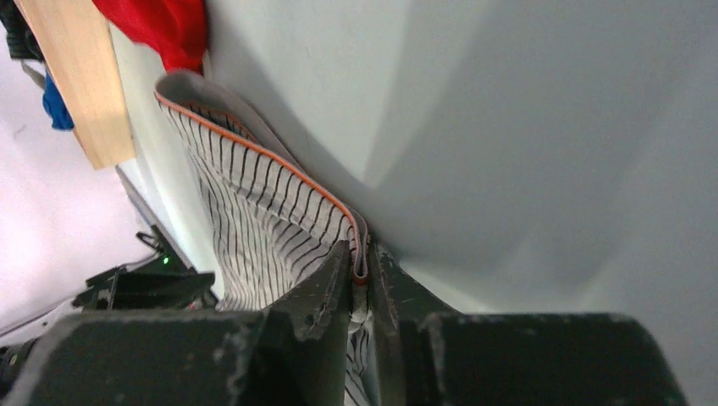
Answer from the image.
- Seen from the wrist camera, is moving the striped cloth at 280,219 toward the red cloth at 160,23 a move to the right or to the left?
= left
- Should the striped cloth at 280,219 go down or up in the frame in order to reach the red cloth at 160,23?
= up
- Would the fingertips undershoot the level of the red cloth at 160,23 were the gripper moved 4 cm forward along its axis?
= yes
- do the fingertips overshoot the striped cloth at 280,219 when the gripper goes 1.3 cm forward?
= no
